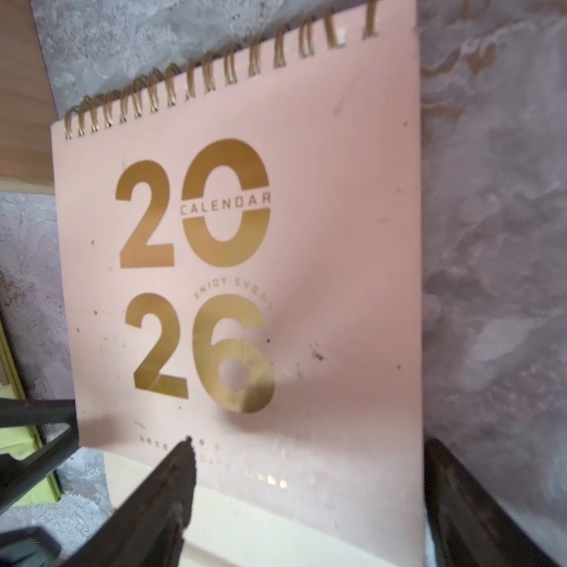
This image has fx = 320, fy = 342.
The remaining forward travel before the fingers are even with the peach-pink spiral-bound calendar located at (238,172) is 1.5 in.
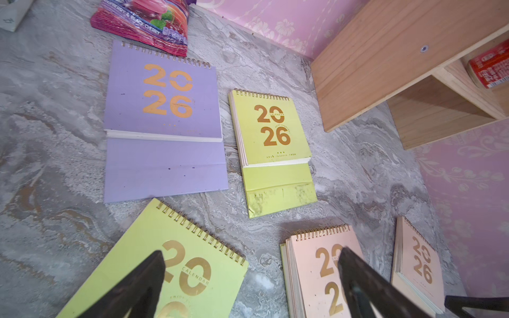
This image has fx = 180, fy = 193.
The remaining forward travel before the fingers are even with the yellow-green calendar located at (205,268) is 2.9 in.
